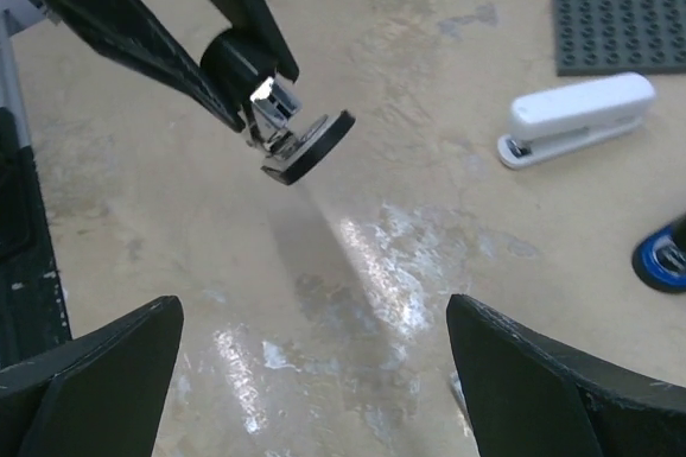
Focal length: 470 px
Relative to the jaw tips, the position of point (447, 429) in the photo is lower.
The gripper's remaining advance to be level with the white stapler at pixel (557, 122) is 19 cm.
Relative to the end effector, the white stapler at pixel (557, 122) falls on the right.
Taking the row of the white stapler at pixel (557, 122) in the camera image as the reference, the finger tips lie below it.
